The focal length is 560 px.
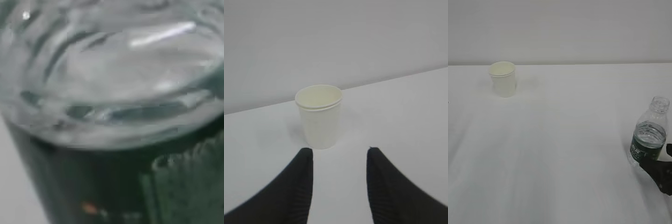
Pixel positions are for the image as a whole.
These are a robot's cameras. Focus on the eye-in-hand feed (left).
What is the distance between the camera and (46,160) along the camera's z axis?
105 millimetres

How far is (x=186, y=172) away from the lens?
10.2 cm

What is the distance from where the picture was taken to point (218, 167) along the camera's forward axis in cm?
10.6

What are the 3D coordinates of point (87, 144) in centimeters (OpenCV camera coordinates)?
(-0.4, 0.5, 9.5)

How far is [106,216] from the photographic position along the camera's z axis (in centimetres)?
11.2

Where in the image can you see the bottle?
[130,119]

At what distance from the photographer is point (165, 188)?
0.104 meters

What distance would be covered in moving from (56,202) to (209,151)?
0.121ft

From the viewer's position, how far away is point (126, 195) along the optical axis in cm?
10.5

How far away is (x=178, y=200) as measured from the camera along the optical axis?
0.108 m

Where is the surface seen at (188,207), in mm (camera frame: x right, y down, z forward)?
(15, 19, 111)

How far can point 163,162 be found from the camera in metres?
0.098
